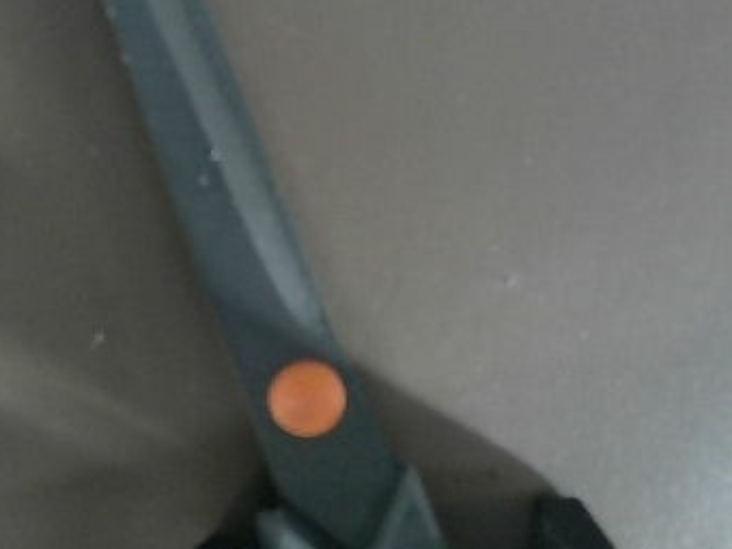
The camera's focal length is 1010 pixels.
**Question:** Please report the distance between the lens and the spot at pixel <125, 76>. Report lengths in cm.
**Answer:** That's 12.3 cm.

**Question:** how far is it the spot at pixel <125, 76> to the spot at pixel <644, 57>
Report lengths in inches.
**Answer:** 2.7 in

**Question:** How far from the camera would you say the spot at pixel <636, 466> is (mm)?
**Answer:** Close to 150 mm.

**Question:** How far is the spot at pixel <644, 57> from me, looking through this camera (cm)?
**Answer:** Around 13.9 cm.

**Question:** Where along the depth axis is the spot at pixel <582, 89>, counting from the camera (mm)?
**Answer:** Looks like 137 mm.

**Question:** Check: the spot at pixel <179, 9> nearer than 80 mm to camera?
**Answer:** no

